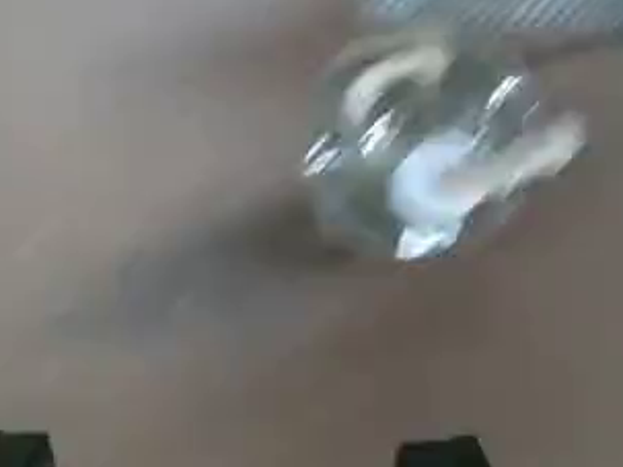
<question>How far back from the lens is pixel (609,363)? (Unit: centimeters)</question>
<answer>32.6cm.</answer>
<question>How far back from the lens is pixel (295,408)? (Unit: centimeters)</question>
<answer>33.1cm.</answer>
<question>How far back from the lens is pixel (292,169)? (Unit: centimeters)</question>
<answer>30.4cm.</answer>
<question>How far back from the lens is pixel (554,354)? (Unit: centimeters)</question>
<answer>32.5cm.</answer>
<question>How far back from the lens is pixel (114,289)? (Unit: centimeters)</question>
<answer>31.7cm.</answer>
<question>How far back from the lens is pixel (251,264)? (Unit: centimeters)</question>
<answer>31.4cm.</answer>
